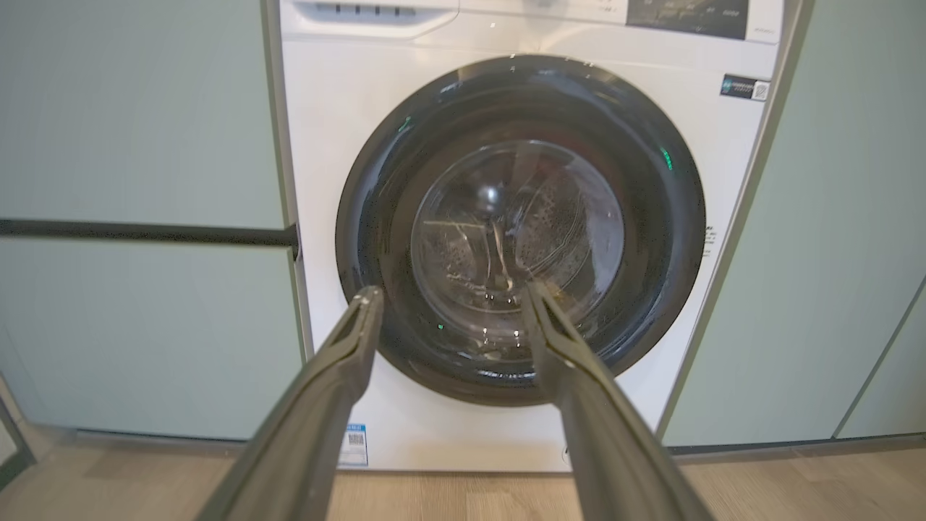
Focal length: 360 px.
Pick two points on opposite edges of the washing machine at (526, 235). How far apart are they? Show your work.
Real span ≈ 61.2 cm
Endpoints: (300, 235), (724, 235)
Span in the image = 724 - 300 = 424 px
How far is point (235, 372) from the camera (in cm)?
58.2
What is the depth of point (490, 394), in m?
0.553
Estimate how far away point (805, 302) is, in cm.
58.7
